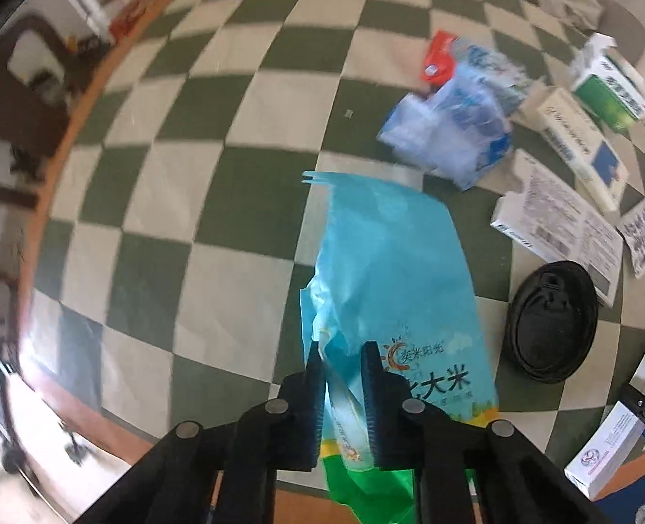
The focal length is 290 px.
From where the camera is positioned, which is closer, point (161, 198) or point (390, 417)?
point (390, 417)

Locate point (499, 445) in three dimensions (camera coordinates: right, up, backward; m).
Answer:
(0.048, -0.050, -0.057)

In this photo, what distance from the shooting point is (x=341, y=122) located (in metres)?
0.271

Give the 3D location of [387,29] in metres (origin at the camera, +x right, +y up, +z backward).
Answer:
(0.081, 0.317, -0.292)

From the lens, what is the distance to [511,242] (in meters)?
0.244

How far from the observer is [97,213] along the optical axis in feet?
0.893

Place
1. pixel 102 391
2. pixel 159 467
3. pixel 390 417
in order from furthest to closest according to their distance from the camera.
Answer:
pixel 102 391 → pixel 390 417 → pixel 159 467

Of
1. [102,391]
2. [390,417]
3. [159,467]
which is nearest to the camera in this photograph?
[159,467]

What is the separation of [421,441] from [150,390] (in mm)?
283

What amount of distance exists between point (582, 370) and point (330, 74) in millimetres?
451

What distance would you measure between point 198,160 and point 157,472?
287mm

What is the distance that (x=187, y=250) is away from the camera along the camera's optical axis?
25.8 cm

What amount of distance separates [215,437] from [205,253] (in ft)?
0.694

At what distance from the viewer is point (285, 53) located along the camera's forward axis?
29.0 centimetres

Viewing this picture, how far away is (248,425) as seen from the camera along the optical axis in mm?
71

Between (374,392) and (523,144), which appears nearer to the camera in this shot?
(374,392)

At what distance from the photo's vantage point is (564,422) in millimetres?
207

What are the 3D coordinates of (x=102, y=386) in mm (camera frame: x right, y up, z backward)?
(-259, -138, -242)

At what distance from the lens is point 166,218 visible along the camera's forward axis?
264mm

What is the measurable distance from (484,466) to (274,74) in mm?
373

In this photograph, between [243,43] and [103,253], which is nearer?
[103,253]

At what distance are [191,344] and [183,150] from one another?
0.201 meters

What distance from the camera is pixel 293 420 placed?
7.8 centimetres
